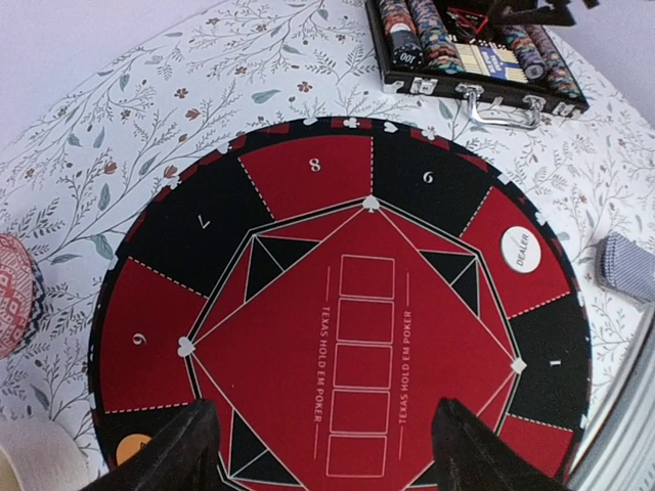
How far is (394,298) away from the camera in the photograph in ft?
0.93

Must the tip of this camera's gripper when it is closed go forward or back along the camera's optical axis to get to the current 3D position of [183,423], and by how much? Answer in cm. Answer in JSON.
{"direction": "back", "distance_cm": 2.0}

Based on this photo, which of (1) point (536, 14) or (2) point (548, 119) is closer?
(1) point (536, 14)

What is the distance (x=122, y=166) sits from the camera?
0.32 metres

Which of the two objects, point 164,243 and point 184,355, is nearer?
point 184,355

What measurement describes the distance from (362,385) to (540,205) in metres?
0.27

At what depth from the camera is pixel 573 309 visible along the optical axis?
0.942 feet

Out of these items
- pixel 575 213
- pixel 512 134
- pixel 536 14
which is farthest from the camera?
pixel 512 134

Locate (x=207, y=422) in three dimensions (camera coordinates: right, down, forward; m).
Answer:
(-0.033, 0.051, 0.086)

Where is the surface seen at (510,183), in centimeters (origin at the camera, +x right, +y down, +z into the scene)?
(19.7, -6.2, 33.2)

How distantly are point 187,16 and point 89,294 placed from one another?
0.40m

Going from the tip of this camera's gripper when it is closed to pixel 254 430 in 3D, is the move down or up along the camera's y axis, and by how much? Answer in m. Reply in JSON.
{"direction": "down", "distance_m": 0.095}

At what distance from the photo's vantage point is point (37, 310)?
21.9 cm

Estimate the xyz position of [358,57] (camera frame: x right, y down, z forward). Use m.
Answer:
(0.042, -0.224, 0.384)

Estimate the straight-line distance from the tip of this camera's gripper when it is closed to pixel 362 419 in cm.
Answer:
18.0

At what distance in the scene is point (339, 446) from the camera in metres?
0.24

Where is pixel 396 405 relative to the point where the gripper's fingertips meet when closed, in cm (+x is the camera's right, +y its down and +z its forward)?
(5.7, 7.9, 15.9)

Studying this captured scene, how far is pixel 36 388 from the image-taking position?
0.762ft

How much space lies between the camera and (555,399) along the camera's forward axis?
256mm

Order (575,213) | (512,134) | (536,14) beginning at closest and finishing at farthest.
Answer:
(536,14) → (575,213) → (512,134)

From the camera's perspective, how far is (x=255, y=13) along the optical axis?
41.0cm

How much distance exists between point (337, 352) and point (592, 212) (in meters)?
0.34

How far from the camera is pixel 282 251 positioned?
0.29 meters

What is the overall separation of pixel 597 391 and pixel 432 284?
22.3cm

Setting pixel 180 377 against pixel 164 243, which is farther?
pixel 164 243

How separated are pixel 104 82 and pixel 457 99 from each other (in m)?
0.44

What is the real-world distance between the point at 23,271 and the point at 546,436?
52.4cm
